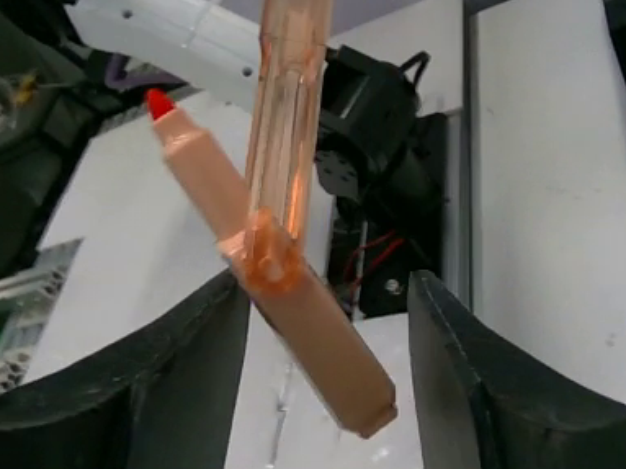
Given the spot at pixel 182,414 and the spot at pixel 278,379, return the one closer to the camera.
the spot at pixel 182,414
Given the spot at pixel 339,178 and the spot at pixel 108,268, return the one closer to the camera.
the spot at pixel 339,178
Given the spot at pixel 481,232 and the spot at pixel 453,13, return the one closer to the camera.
the spot at pixel 481,232
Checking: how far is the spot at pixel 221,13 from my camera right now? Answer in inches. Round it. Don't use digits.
eighteen inches
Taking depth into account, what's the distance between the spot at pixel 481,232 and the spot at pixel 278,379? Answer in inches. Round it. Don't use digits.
eight inches
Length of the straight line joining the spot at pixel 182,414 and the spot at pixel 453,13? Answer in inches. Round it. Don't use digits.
twenty-five inches
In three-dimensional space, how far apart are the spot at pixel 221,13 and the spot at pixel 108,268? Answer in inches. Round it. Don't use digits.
sixteen inches
